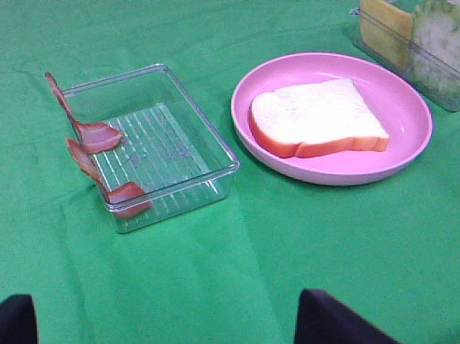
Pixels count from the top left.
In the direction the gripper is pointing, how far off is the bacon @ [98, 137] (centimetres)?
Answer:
Roughly 42.4 cm
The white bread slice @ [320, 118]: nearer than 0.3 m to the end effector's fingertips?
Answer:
No
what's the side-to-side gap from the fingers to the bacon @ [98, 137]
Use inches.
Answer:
2.8 in to the left
